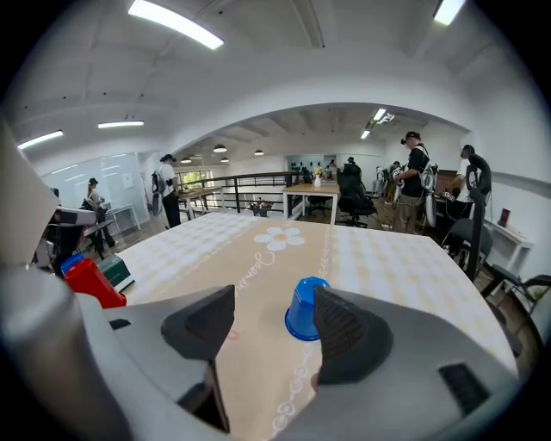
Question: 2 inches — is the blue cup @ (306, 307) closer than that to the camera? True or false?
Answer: False

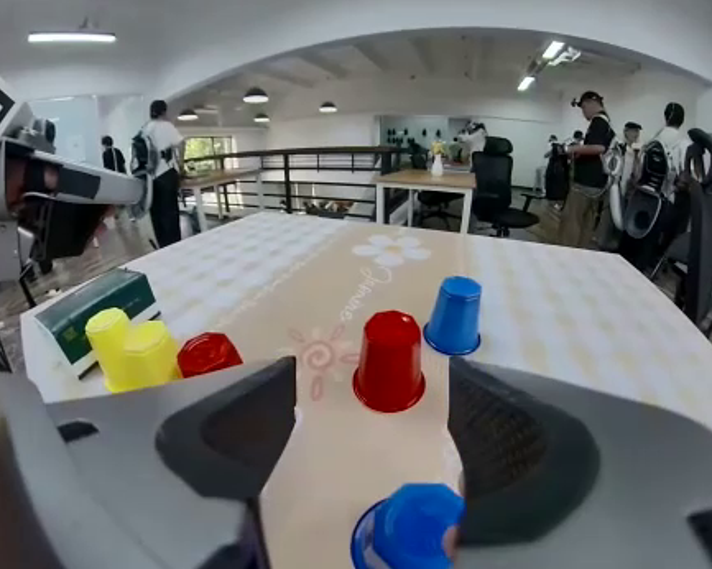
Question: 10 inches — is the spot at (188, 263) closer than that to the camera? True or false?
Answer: False

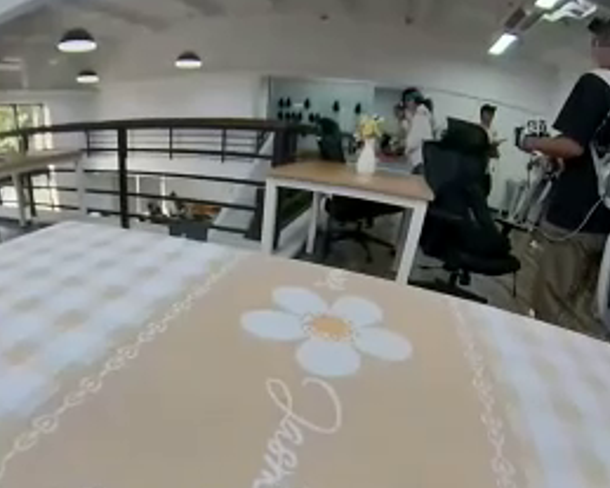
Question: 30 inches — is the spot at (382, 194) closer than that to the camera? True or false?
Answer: False

